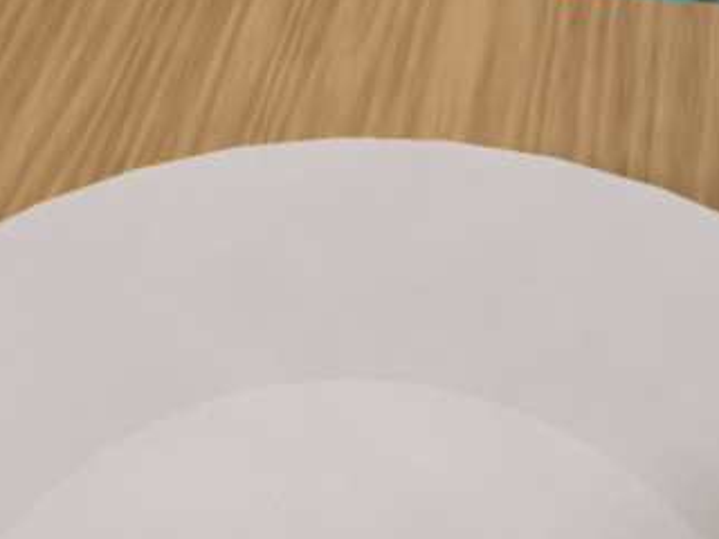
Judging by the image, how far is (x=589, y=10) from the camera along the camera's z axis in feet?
1.132

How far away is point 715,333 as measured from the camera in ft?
0.863

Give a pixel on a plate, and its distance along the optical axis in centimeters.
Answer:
[315, 501], 24.9 centimeters

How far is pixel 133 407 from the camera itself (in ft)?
0.858

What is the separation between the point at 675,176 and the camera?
1.008 ft

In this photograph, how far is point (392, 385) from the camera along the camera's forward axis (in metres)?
0.266

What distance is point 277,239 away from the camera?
0.281 meters
